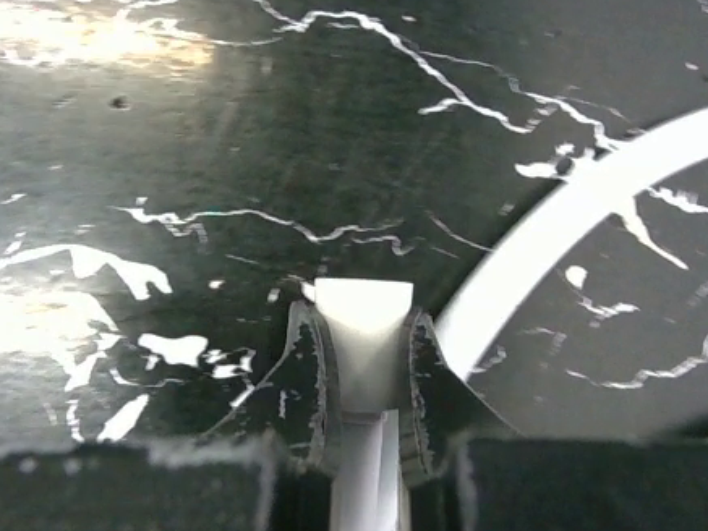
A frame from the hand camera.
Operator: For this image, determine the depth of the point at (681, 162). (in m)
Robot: Roughly 0.187 m from the viewpoint.
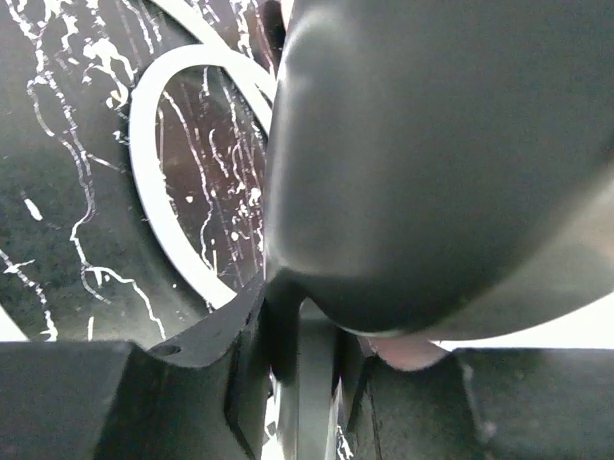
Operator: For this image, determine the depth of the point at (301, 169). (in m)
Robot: Roughly 0.086 m from the viewpoint.
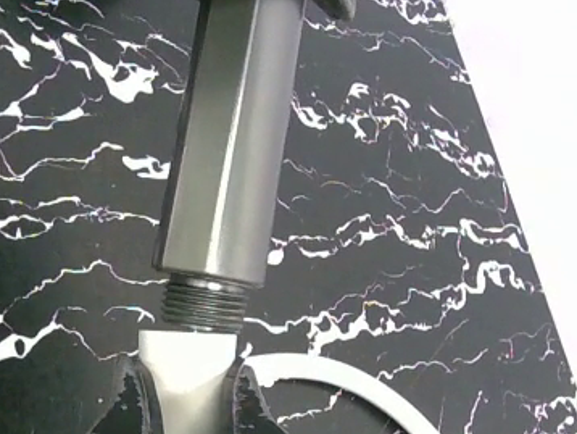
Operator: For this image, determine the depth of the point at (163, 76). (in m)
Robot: Roughly 0.376 m from the viewpoint.
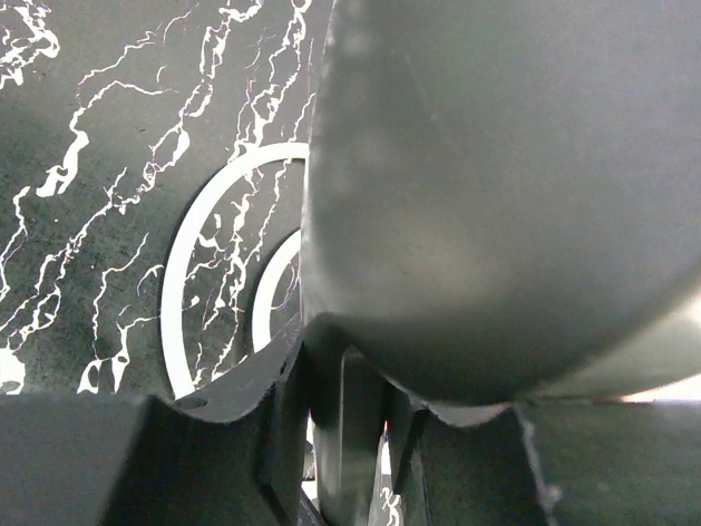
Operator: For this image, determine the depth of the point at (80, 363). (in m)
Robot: Roughly 0.279 m from the viewpoint.
